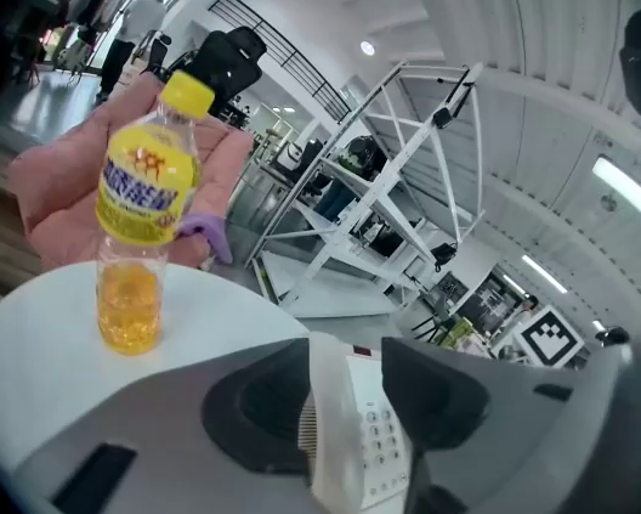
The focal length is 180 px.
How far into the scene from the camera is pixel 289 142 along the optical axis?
5.190 meters

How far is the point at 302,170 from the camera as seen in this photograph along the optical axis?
2.744 metres

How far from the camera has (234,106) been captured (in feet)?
6.630

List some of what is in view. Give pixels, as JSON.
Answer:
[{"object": "telephone", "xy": [361, 445]}]

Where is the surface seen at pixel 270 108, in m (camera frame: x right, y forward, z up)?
(-1.729, 4.778, 4.670)

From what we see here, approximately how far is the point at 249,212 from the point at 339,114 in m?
6.362

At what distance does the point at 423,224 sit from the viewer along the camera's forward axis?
7.919 ft

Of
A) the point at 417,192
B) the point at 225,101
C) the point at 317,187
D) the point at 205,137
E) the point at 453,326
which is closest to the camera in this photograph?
the point at 205,137

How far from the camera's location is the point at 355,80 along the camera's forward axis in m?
4.840

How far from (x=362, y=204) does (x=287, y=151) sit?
5.585 meters

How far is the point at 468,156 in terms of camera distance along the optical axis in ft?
3.588

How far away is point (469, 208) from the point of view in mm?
1829

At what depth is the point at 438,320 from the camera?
2.124 m

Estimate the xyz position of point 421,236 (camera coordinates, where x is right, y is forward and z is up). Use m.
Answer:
(1.488, 2.433, 0.295)

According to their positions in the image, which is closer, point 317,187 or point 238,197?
point 238,197

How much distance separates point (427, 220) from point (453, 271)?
10.481ft

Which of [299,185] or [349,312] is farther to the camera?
[349,312]

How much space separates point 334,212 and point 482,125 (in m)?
2.315
